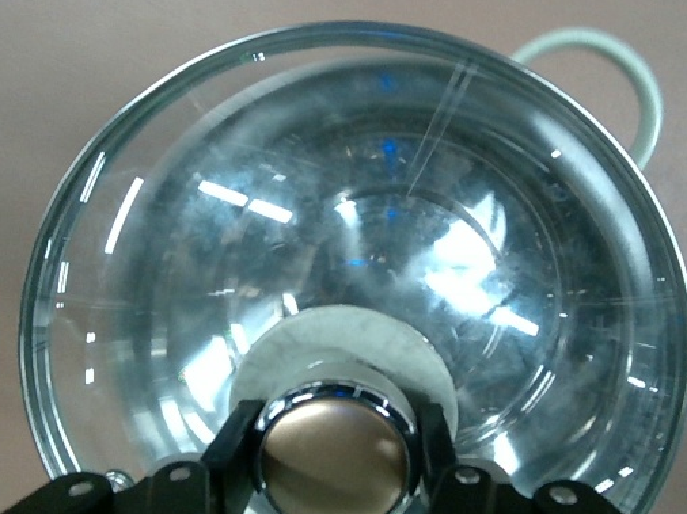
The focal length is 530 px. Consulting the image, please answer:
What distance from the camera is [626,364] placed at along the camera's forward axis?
0.590 ft

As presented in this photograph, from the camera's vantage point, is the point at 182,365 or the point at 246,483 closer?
the point at 246,483

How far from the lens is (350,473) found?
0.13 m

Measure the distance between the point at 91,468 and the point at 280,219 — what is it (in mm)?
121

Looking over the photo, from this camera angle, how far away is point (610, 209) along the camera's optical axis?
168 millimetres

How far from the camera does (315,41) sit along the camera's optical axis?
15.9 centimetres

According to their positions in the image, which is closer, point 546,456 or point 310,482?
point 310,482

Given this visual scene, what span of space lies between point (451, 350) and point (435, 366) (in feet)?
0.12

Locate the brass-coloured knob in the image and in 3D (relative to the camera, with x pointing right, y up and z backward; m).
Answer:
(334, 452), at (-0.002, -0.049, -0.134)

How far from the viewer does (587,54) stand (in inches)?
12.12

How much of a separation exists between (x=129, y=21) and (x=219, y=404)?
26.2 cm

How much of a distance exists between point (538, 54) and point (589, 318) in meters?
0.20

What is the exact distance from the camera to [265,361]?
155mm

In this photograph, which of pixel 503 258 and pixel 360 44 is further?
pixel 503 258

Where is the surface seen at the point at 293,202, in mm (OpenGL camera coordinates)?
(-17, 19, -184)

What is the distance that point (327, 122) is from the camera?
17.4 centimetres

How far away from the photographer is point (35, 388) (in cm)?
19.2

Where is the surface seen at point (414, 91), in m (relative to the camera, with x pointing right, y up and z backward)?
(0.023, 0.053, -0.166)
